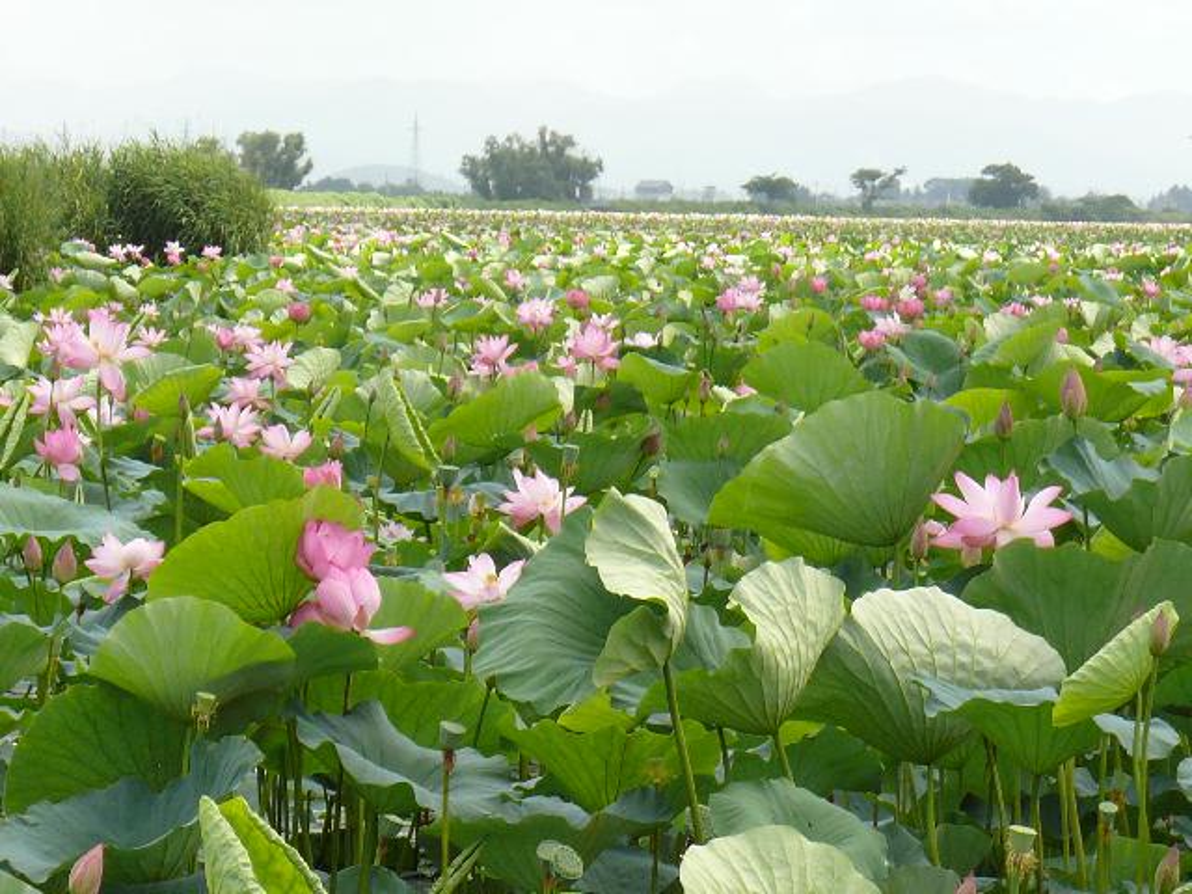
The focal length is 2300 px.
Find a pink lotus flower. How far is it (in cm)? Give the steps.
Location: (997, 514)
Edge pixels: (941, 507), (1070, 513)
Apparent size = sqrt((1070 - 941)^2 + (513 - 507)^2) = 129 px
Real size: about 21.4 cm
Distance from the camera = focal length * real size / apparent size = 2300 * 21.4 / 129 = 381.6 cm
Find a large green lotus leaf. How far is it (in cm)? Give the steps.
Location: (913, 654)
Edge pixels: (801, 701), (1045, 641)
Apparent size = sqrt((1045 - 801)^2 + (701 - 641)^2) = 251 px
Real size: about 41.2 cm
Distance from the camera = focal length * real size / apparent size = 2300 * 41.2 / 251 = 377.5 cm
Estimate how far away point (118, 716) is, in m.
3.783
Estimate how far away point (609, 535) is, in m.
3.764
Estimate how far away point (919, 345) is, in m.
4.252
